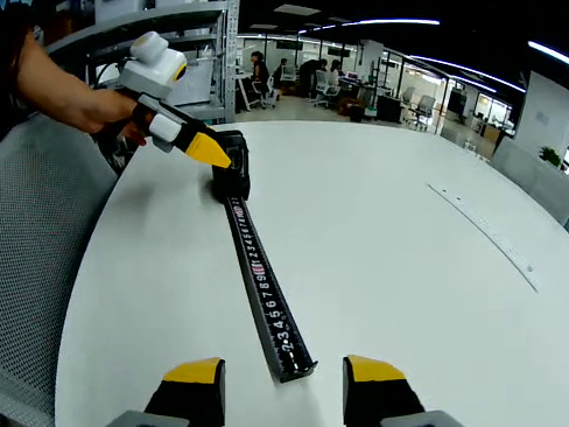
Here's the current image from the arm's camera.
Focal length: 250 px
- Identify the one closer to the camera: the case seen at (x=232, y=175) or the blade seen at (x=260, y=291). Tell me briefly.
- The blade.
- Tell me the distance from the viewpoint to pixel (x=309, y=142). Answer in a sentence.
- It's 0.556 m away.
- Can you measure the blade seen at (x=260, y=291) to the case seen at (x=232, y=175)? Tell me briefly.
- Around 0.164 m, point to point.
